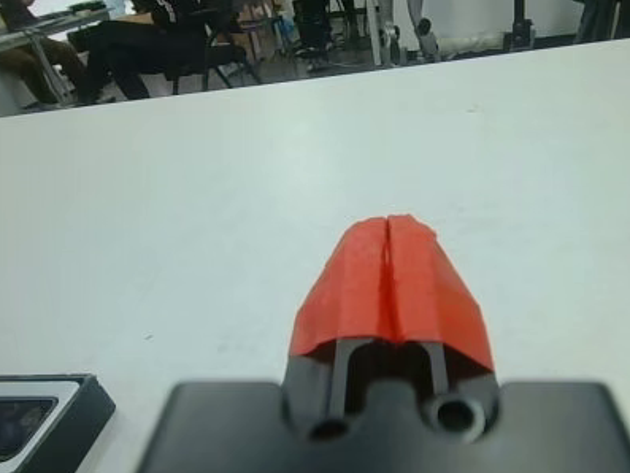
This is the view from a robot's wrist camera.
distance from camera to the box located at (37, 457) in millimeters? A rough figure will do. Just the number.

171

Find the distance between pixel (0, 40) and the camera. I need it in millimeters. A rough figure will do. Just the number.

2715

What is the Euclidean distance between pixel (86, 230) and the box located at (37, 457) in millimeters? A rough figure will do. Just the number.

227

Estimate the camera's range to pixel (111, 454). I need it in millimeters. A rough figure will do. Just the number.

184

